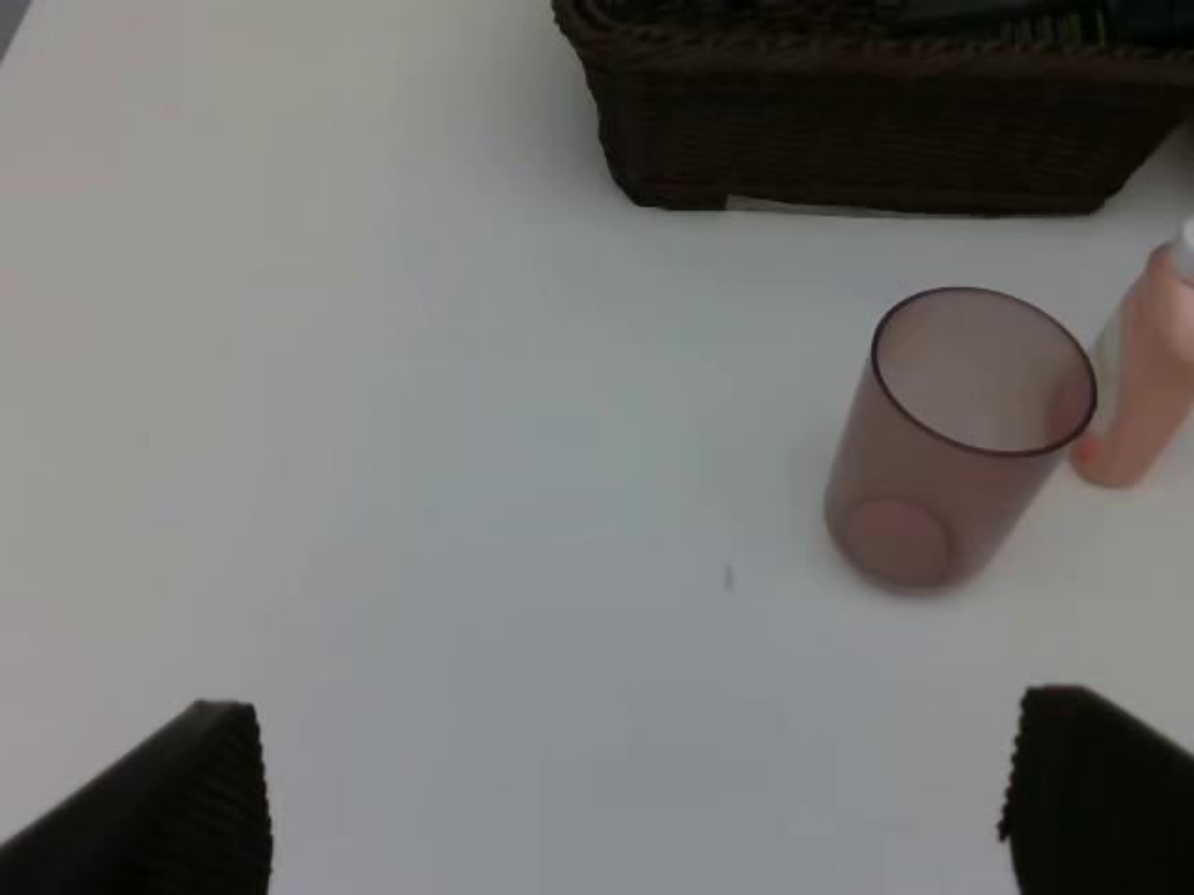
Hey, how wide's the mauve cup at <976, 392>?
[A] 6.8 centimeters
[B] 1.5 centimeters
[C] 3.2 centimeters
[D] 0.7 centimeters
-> [A] 6.8 centimeters
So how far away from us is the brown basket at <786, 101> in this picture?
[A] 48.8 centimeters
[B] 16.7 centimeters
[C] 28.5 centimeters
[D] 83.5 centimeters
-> [A] 48.8 centimeters
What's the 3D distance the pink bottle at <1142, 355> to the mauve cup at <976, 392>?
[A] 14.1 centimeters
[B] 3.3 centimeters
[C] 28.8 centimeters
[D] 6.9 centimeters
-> [D] 6.9 centimeters
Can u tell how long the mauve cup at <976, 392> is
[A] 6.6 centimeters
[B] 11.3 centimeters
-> [B] 11.3 centimeters
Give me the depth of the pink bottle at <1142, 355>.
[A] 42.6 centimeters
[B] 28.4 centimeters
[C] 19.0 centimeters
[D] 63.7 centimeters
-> [A] 42.6 centimeters
